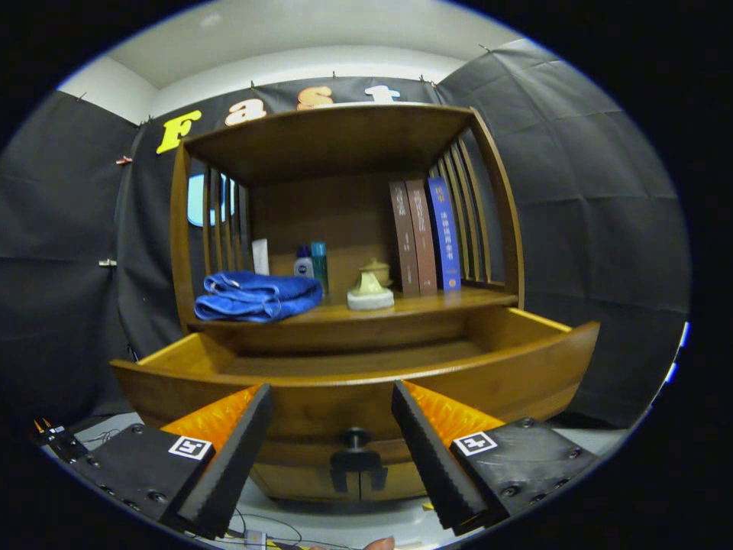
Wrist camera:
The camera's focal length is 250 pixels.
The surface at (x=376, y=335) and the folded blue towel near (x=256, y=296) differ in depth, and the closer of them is the folded blue towel near (x=256, y=296).
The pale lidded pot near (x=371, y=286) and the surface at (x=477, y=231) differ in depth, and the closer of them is the pale lidded pot near (x=371, y=286).
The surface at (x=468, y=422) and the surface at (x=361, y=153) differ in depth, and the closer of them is the surface at (x=468, y=422).
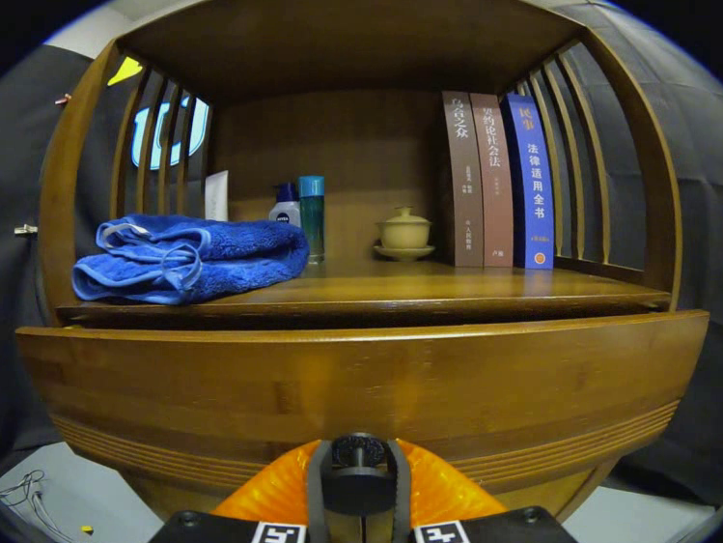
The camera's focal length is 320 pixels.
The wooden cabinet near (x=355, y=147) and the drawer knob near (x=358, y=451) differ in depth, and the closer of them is the drawer knob.
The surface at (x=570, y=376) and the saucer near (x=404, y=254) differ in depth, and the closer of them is the surface at (x=570, y=376).
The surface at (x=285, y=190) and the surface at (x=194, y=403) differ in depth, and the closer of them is the surface at (x=194, y=403).
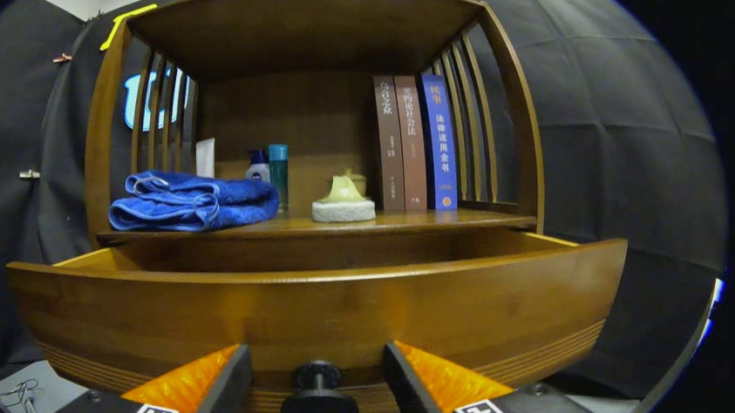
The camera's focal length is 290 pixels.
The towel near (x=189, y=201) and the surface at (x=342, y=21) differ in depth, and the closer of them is the towel near (x=189, y=201).
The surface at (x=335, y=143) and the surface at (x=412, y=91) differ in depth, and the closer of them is the surface at (x=412, y=91).
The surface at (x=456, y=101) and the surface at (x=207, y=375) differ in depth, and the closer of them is the surface at (x=207, y=375).
